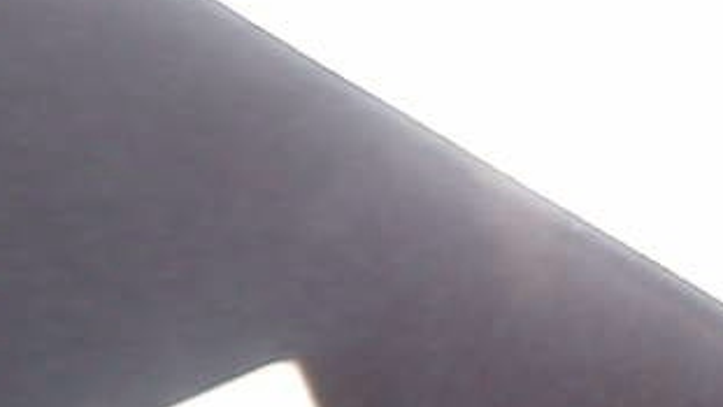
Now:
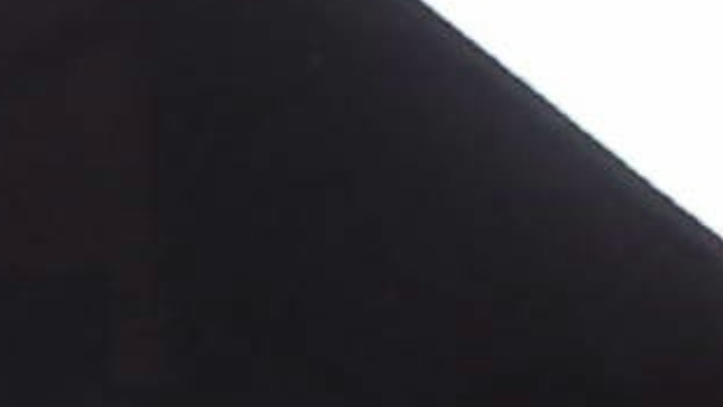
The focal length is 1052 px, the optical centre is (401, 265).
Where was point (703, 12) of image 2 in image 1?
out of view
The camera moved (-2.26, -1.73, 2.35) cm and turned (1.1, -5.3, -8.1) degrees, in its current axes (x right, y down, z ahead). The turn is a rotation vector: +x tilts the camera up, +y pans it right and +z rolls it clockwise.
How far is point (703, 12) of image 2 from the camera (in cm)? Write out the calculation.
Same point in image 1: out of view, so can't triangulate
Depth ≈ 13.0 cm
